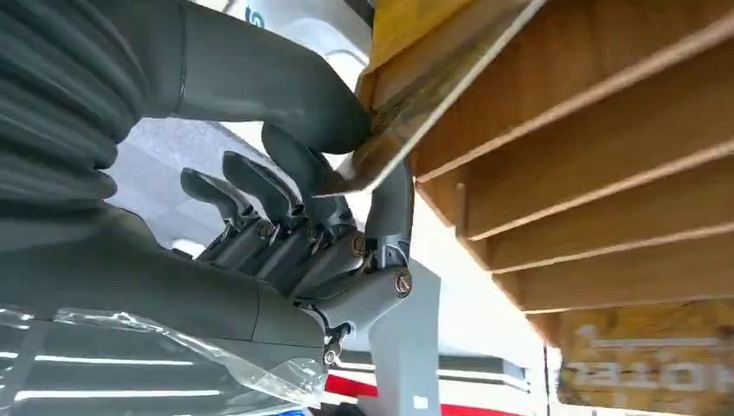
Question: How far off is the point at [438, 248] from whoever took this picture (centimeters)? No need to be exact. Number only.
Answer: 37

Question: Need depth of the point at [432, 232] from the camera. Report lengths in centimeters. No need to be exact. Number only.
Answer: 34

